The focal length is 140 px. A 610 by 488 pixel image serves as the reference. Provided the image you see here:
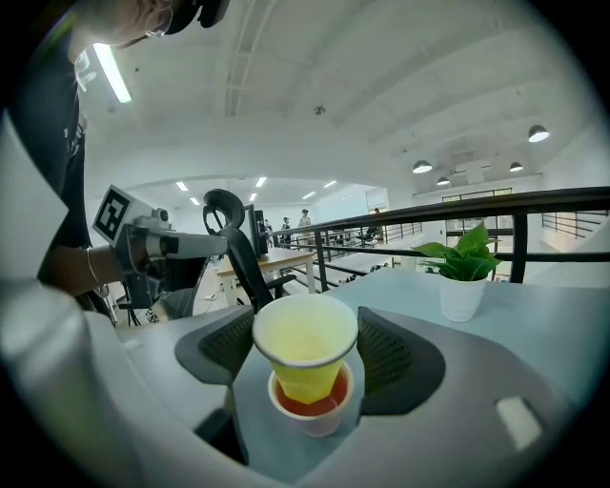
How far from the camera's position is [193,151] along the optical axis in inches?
79.23

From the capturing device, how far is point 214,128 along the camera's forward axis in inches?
82.70

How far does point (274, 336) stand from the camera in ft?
0.261

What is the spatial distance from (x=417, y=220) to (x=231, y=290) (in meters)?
1.257

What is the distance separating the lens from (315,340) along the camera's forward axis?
81 mm

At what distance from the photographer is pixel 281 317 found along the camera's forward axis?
0.089 meters

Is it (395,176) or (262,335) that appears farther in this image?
(395,176)

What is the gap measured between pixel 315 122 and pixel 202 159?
2.744m

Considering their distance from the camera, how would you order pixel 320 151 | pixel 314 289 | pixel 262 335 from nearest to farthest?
1. pixel 262 335
2. pixel 314 289
3. pixel 320 151

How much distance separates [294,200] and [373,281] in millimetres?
5423

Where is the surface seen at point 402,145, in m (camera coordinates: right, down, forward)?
(3.164, -3.092, 3.703)

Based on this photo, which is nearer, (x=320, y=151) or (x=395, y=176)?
(x=320, y=151)

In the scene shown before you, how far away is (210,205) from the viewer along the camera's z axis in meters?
0.501

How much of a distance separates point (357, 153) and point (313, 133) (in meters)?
1.573

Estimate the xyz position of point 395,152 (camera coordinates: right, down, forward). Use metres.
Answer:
(3.156, -3.078, 4.186)

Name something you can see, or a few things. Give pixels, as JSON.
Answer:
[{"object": "yellow cup", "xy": [306, 348]}, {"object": "red-lined cup", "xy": [312, 412]}]

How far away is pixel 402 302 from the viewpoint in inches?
13.24

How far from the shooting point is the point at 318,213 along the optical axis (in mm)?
5734
